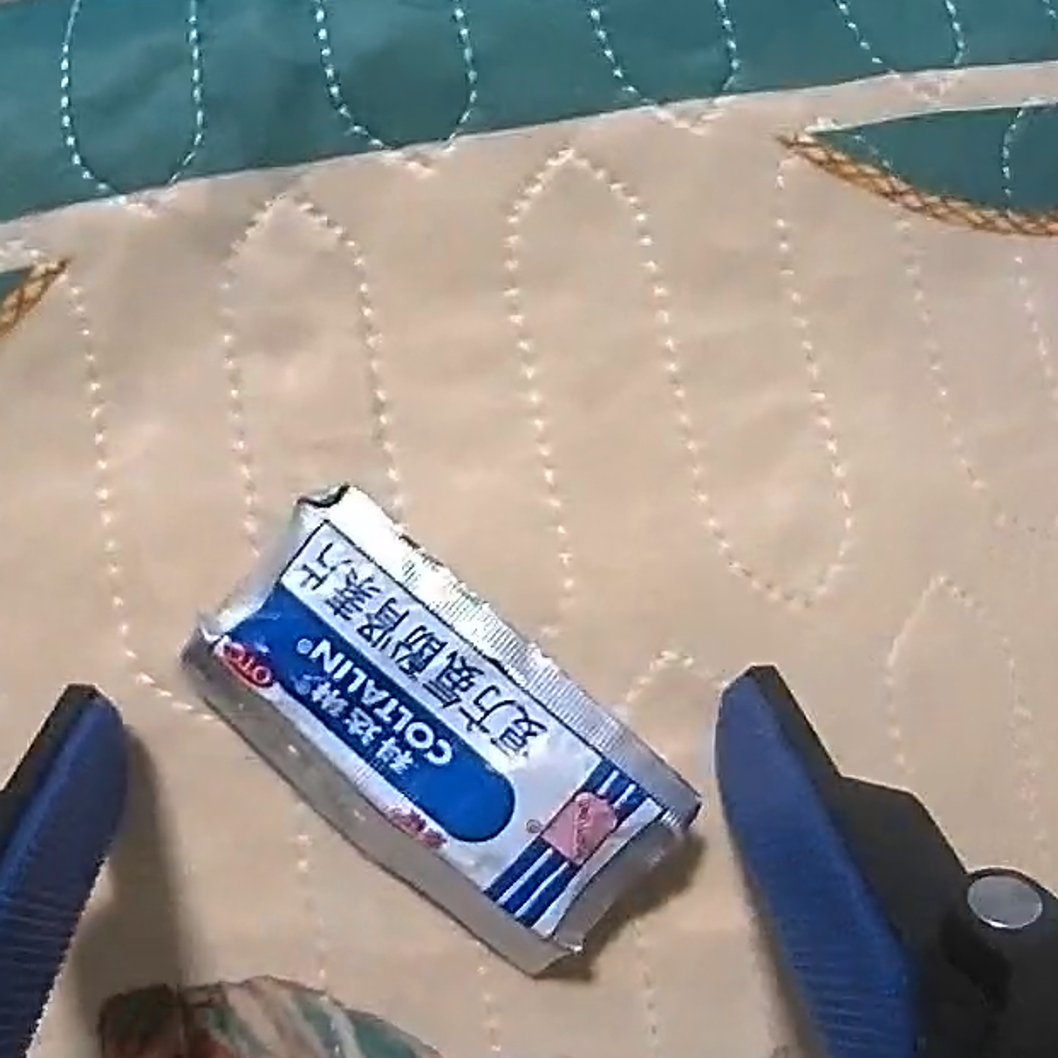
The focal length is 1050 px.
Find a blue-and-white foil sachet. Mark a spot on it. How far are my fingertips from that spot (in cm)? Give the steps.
Where the fingertips would meet: at (422, 705), depth ≈ 13.1 cm
Blue-and-white foil sachet: at (465, 764), depth ≈ 10.9 cm
Ahead = object depth - fingertip depth = 10.9 - 13.1 = -2.2 cm
Right of the fingertips ≈ 0.5 cm
Down from the fingertips ≈ 0.1 cm
Straight-line distance = √(ahead² + right² + down²) = √((-2.2)² + 0.5² + 0.1²) = 2.3 cm
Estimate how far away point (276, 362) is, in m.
0.130
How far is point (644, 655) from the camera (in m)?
0.123
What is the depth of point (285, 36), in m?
0.137
